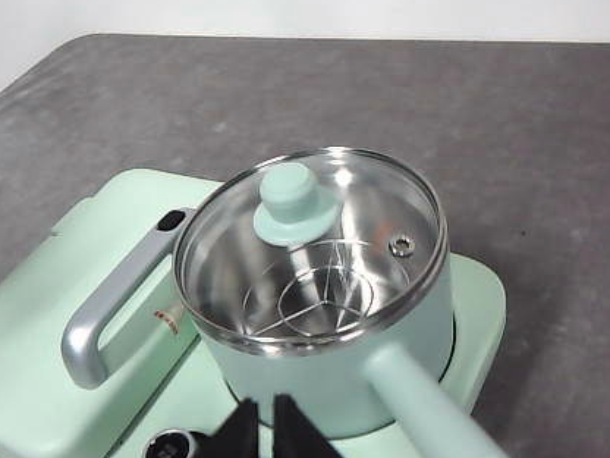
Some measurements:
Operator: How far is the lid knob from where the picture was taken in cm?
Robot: 35.3 cm, roughly.
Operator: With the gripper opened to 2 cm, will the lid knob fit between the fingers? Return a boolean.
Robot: False
